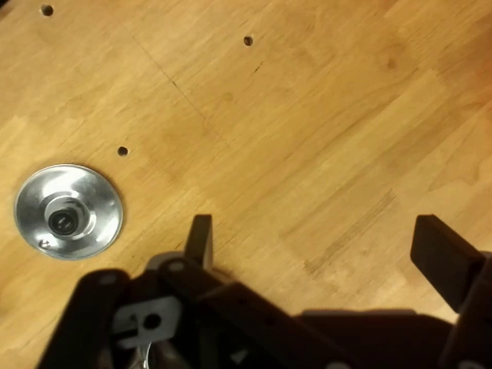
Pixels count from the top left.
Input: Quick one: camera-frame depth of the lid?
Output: 35.6 centimeters.
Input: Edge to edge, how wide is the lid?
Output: 9.6 centimeters.
